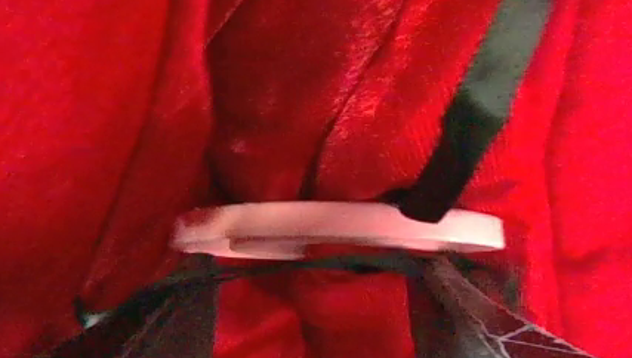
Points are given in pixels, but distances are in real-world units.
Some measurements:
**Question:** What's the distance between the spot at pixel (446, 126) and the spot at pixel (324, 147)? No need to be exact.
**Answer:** About 2 cm.

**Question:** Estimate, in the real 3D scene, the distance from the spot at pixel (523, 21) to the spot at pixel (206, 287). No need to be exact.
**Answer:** About 8 cm.

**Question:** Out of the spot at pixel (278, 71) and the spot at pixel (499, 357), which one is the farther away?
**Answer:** The spot at pixel (278, 71).

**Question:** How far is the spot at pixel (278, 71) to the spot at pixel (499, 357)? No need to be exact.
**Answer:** About 7 cm.

